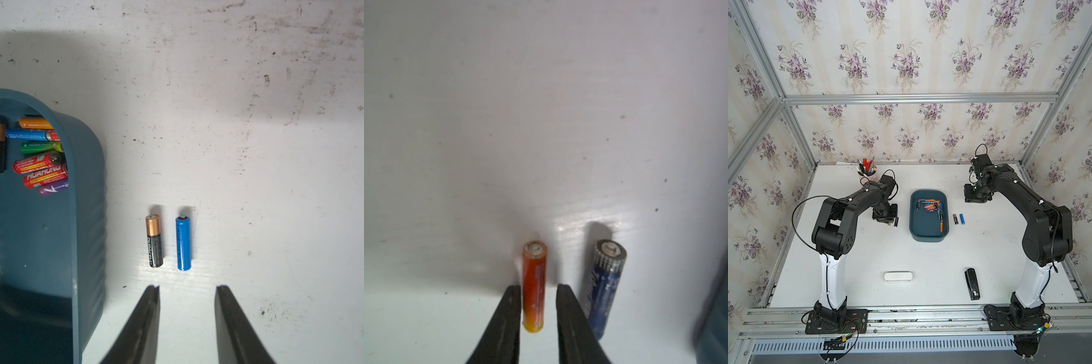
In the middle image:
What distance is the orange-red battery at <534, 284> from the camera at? Roughly 8.6 cm.
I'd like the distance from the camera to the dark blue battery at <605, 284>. Roughly 8.7 cm from the viewpoint.
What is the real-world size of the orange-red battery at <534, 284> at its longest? Around 4.4 cm long.
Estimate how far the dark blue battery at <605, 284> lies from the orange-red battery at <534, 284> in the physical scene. Close to 3.0 cm.
